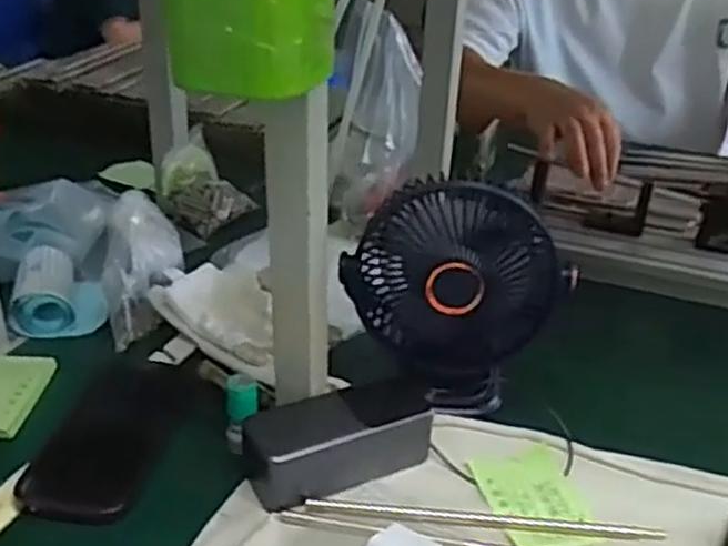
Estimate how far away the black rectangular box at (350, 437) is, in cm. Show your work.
Endpoints: (245, 467), (433, 412)
Physical span ≈ 13.9 cm
Span in pixels = √((433 − 245)² + (467 − 412)²) = 196 px
Focal length ≈ 830 px
Depth = focal length × physical span ÷ span in pixels = 830 × 13.9 ÷ 196 = 58.9 cm
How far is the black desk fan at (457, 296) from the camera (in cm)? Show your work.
Endpoints: (527, 201), (400, 366)
Physical span ≈ 15.6 cm
Span in pixels = √((527 − 400)² + (366 − 201)²) = 208 px
Depth = focal length × physical span ÷ span in pixels = 830 × 15.6 ÷ 208 = 62.2 cm
